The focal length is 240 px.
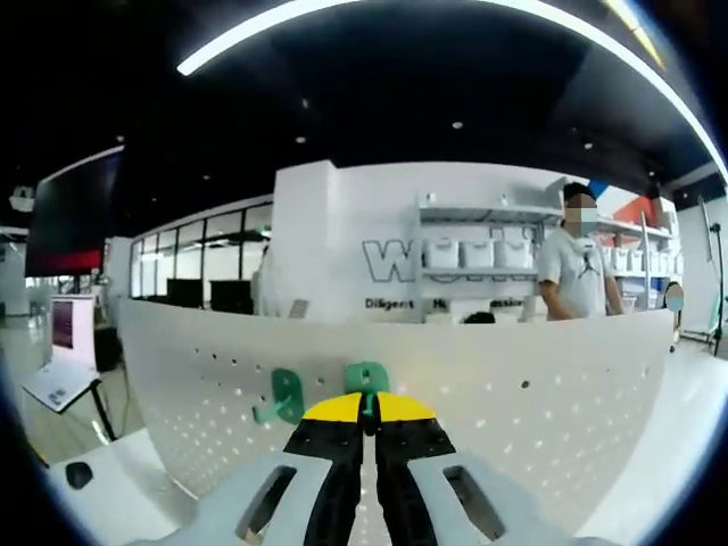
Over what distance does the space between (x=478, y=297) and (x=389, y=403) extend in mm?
2579

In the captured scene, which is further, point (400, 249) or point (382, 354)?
point (400, 249)

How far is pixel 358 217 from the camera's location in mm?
2698

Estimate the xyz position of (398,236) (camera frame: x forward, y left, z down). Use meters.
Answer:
(2.606, -0.332, -0.503)

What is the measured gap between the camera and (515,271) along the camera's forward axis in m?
1.792

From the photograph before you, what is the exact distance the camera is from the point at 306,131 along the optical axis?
2026 mm

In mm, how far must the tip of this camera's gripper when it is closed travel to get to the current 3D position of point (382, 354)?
16

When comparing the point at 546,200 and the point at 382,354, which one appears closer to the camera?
the point at 382,354

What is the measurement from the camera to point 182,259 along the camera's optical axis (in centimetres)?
383.3

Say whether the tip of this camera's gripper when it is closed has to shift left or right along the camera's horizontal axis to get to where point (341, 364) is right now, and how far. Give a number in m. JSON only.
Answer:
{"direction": "left", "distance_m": 0.028}

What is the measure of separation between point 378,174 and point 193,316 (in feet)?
9.189

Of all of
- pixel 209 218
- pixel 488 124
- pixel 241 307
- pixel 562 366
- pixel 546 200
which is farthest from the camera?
pixel 209 218

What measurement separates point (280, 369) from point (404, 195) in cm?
268.5

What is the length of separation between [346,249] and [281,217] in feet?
2.799

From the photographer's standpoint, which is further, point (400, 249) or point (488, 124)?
point (400, 249)

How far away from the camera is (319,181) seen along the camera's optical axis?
2.537 meters

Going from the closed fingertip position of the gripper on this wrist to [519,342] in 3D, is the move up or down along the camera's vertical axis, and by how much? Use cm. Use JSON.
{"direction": "up", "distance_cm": 2.0}

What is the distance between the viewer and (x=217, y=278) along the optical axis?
11.871 ft

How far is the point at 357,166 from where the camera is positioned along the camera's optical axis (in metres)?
2.704

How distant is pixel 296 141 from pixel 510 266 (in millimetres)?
2424

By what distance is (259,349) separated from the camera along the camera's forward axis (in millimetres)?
155

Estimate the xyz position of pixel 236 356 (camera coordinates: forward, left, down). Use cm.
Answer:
(16.1, 10.3, 5.8)

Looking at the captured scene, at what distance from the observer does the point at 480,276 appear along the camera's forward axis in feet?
7.727

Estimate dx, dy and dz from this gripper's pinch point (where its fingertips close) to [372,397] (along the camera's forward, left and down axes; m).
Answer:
(-0.011, 0.009, 0.006)

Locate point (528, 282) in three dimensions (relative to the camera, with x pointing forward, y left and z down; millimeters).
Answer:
(2277, -1790, 10)

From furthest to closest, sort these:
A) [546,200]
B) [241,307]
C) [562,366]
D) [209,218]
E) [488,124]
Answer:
1. [209,218]
2. [241,307]
3. [546,200]
4. [488,124]
5. [562,366]

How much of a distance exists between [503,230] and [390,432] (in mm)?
2779
